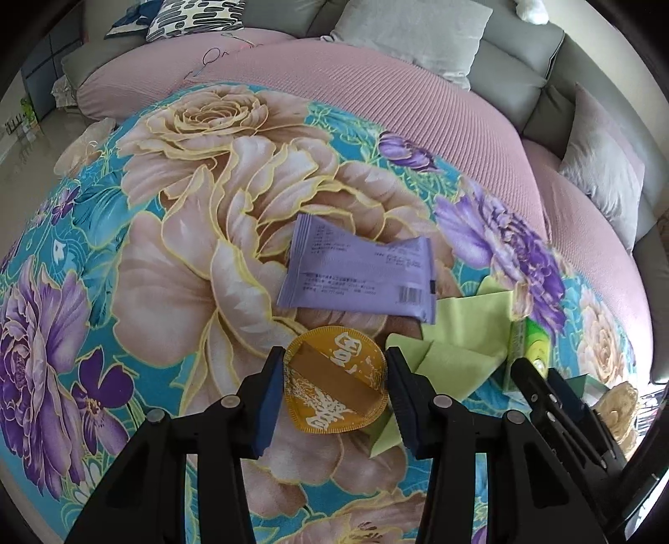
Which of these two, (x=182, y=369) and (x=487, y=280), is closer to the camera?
(x=182, y=369)

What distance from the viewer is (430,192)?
0.225 m

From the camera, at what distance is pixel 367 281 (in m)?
0.152

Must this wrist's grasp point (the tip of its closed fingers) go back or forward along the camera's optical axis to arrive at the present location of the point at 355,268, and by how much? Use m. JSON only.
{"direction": "forward", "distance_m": 0.020}

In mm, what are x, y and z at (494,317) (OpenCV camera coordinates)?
(130, 24, 178)

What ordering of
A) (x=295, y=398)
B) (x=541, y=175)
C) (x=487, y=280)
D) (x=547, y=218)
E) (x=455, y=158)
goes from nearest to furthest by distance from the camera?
(x=295, y=398) → (x=487, y=280) → (x=455, y=158) → (x=547, y=218) → (x=541, y=175)

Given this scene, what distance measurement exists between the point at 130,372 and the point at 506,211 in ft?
1.297

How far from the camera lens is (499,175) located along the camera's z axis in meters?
0.295

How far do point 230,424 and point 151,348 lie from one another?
10.5 centimetres

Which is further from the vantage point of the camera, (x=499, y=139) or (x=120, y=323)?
(x=499, y=139)

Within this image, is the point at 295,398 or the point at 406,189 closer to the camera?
the point at 295,398

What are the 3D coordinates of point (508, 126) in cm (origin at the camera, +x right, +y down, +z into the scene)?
(46.0, -42.4, 45.6)

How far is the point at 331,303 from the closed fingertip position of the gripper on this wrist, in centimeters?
3.3

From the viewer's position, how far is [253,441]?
6.2cm

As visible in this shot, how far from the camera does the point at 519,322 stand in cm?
16.3

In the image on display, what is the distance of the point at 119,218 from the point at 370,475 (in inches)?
10.24

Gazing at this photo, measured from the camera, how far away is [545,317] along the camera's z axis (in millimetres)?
198

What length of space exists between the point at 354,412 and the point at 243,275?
107mm

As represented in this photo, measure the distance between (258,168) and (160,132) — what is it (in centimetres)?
14.0

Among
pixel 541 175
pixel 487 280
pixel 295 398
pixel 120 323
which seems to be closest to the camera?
pixel 295 398

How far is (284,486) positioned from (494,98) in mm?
931

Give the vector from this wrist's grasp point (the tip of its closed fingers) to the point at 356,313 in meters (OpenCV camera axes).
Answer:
(0.015, -0.019, 0.032)

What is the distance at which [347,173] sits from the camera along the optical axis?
8.27 inches

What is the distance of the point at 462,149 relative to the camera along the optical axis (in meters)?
0.293

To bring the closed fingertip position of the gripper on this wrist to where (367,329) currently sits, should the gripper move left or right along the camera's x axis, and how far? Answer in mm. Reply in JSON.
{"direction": "right", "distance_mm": 22}

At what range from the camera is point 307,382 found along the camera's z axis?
0.103m

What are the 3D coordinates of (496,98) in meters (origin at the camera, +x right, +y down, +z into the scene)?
(0.488, -0.567, 0.491)
